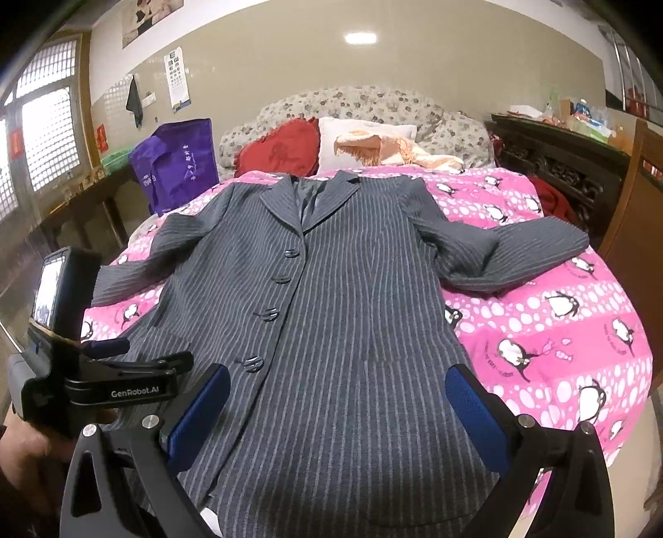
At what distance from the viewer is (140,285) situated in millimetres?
367

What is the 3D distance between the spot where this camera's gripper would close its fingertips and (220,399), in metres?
0.060

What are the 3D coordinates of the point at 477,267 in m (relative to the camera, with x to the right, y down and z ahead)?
(0.197, -0.036, 0.309)

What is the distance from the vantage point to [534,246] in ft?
1.037

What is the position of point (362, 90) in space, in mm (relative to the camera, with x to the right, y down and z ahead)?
(131, -917, 878)

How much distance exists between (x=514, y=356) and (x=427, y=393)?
0.128m

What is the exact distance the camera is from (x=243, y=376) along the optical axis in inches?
9.02

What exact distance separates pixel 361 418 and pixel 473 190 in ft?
1.755

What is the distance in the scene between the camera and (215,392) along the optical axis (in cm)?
9.3

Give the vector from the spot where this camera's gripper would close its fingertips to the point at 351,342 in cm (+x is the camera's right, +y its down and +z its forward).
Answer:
(1.8, 1.5, 13.4)

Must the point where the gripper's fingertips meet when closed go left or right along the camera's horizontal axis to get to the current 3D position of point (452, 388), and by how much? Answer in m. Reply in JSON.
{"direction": "right", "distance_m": 0.051}

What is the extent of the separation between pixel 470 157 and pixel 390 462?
1172 mm

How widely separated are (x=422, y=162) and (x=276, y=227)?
595mm

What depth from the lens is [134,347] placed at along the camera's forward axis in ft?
0.856

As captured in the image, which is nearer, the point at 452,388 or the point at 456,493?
the point at 452,388

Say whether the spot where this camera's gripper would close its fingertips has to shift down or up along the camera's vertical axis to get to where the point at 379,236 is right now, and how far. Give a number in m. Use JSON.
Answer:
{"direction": "up", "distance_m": 0.125}

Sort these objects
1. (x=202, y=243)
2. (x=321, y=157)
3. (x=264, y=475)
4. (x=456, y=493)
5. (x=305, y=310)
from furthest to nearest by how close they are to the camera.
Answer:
(x=321, y=157) → (x=202, y=243) → (x=305, y=310) → (x=264, y=475) → (x=456, y=493)

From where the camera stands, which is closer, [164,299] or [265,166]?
[164,299]

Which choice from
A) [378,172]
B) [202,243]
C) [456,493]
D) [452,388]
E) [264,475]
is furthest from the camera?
[378,172]

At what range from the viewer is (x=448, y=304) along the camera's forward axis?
1.021 ft

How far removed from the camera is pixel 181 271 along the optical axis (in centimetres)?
37.7

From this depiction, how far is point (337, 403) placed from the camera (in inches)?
8.22

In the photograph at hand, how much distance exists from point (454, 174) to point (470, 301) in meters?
0.491

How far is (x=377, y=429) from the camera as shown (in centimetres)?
18.5

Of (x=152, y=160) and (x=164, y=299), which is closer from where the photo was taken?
(x=164, y=299)

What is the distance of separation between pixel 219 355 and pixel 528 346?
351mm

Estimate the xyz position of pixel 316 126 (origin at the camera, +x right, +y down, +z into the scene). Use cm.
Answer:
(-7.2, -72.1, 93.0)
